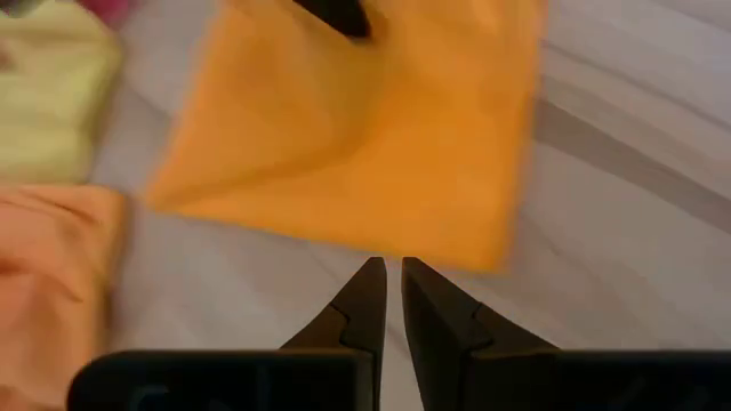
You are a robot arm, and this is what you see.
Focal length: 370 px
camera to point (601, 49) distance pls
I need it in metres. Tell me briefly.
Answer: Approximately 0.184 m.
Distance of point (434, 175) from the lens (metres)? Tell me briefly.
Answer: Around 0.193 m.
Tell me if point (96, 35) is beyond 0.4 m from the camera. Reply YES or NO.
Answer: NO.
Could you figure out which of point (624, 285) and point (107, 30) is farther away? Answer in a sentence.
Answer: It would be point (107, 30).
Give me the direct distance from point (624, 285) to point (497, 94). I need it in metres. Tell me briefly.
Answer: Around 0.108 m, point to point.
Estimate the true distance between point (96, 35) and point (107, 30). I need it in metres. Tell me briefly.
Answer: roughly 0.010 m
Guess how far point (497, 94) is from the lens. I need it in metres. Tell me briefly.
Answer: 0.188 m.
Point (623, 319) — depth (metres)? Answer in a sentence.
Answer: The camera is 0.163 m from point (623, 319).
